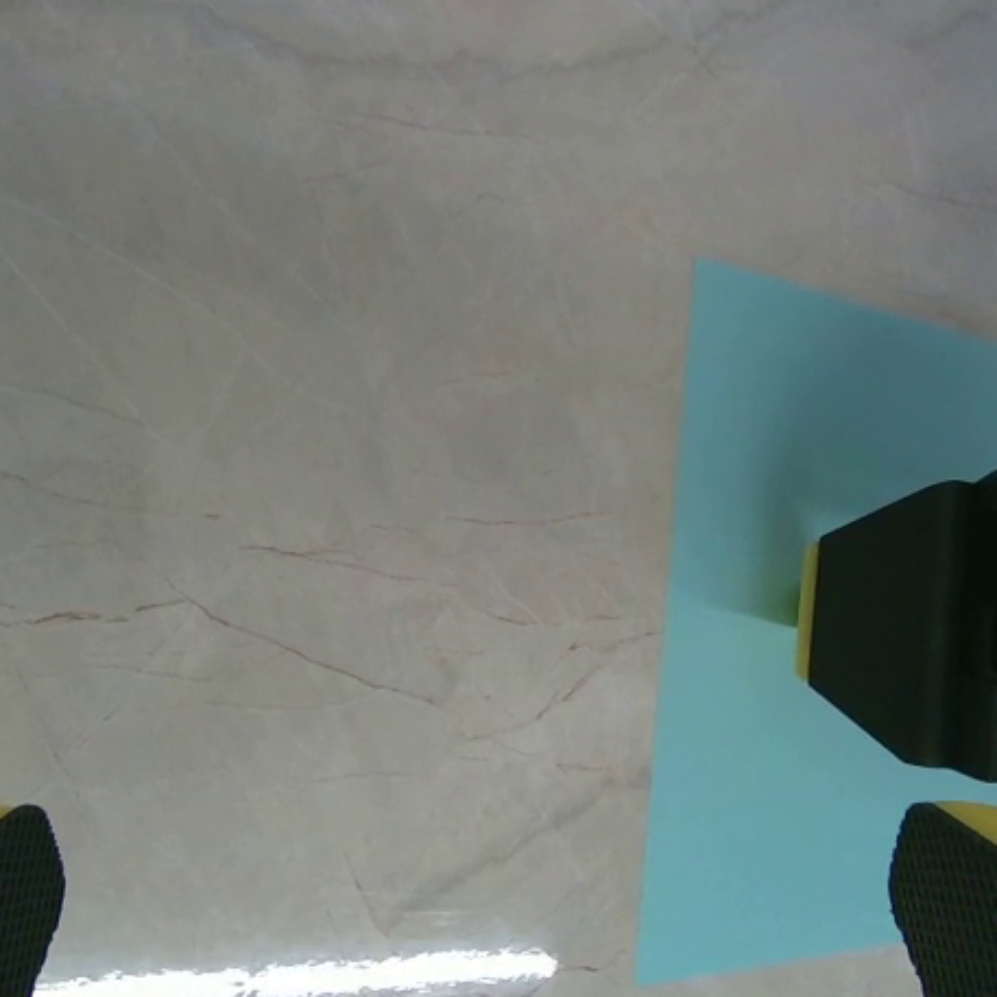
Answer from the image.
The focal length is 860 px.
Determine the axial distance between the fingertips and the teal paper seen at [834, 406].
16.8 cm
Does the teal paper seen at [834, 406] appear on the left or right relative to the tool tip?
Right
